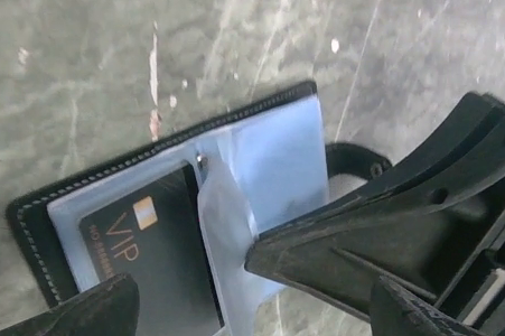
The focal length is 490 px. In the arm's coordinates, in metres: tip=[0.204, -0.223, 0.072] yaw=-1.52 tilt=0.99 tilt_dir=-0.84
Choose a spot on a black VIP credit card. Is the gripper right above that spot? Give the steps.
Black VIP credit card: pixel (141, 238)
Where the gripper would land: (139, 237)
Offset right in the picture: about 0.001 m
Offset up in the picture: about -0.001 m
Picture right, in the arm's axes = (cos(yaw), sin(yaw)) = (cos(-1.52), sin(-1.52)) = (0.051, -0.999)
Picture up, in the arm's axes = (-sin(yaw), cos(yaw)) = (0.999, 0.051)
Move = offset right * picture right + offset up * picture up = 0.001 * (0.051, -0.999) + (-0.001) * (0.999, 0.051) = (-0.001, -0.001) m
Goal = tip + move = (0.204, -0.223) + (-0.001, -0.001) = (0.203, -0.224) m
Length of the move = sqrt((-0.001)^2 + (-0.001)^2) = 0.001 m
Lined up (within 0.02 m)? 0.001 < 0.02, so yes
